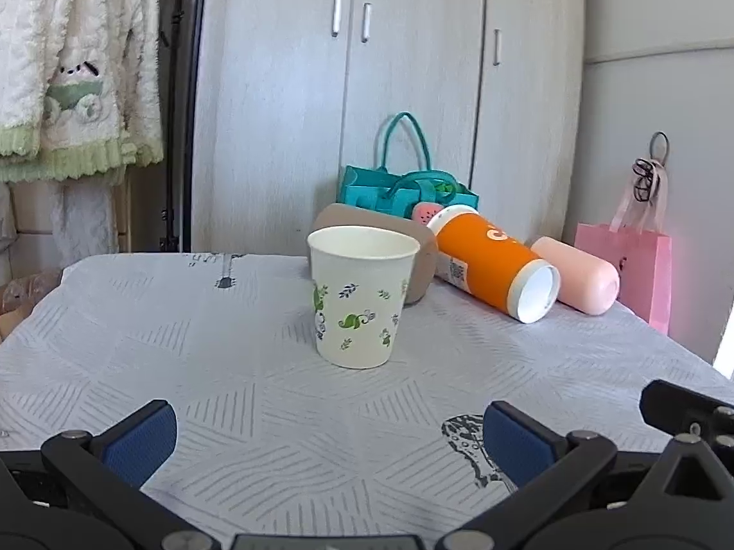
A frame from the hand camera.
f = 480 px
Pulled directly away from the camera, would the white paper cup near (359,266) lead the way ahead of the orange cup near (480,260)? no
To widen the gap between the orange cup near (480,260) and the white paper cup near (359,266) by moving only the white paper cup near (359,266), should it be shoved left or right in the image? left
Which direction, left or right from the camera's perspective, does the white paper cup near (359,266) travel if someone pushes it directly toward the orange cup near (480,260)? right
